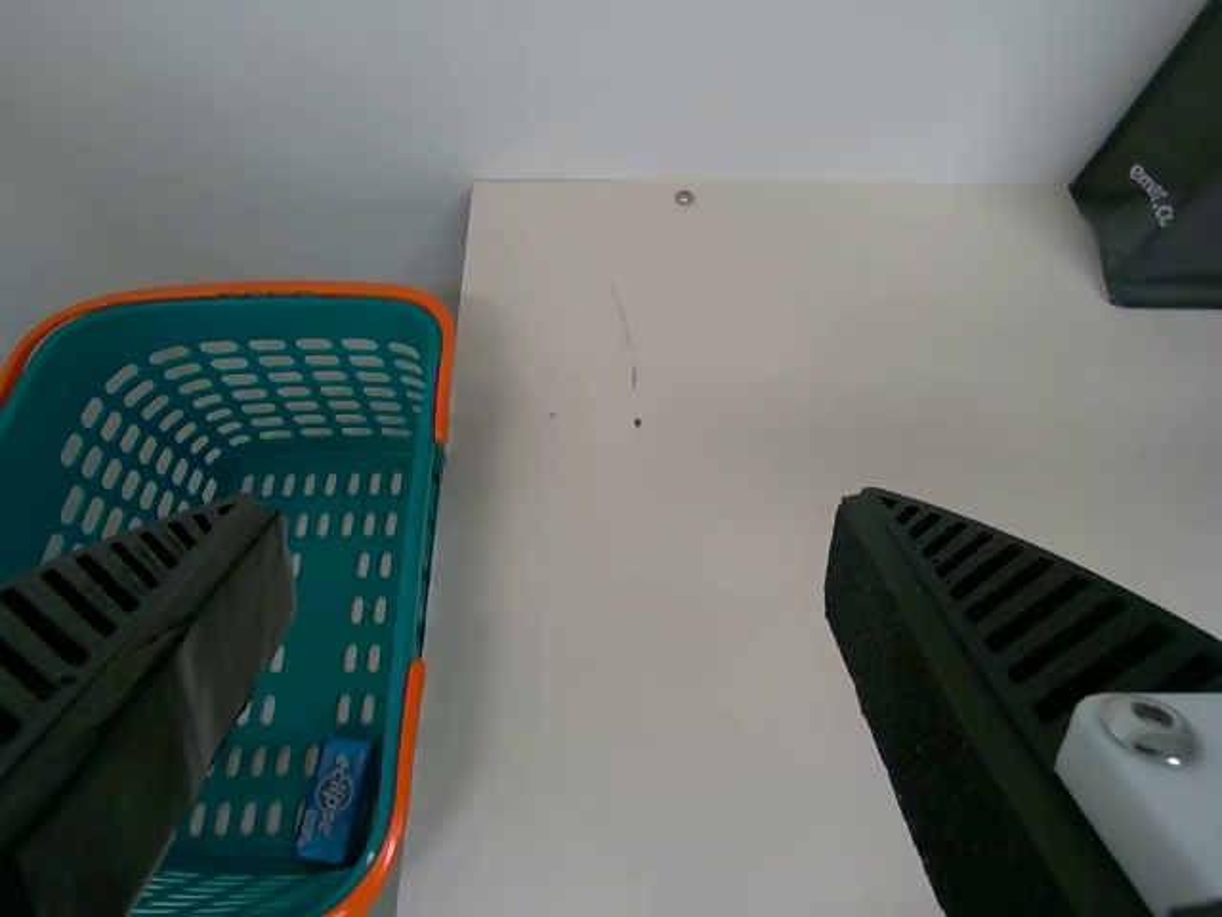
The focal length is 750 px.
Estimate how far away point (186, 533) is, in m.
0.100
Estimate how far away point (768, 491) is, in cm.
47.8
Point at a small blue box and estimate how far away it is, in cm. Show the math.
Position in the image: (337, 788)
Edges: (307, 793), (361, 806)
Size in pixels = sqrt((361 - 307)**2 + (806 - 793)**2) = 56 px
Actual size ~ 3.9 cm
Depth = focal length * actual size / size in pixels = 750 * 3.9 / 56 = 52.2 cm
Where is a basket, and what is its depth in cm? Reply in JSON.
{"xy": [155, 402], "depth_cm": 54.5}
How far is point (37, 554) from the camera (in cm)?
44.4
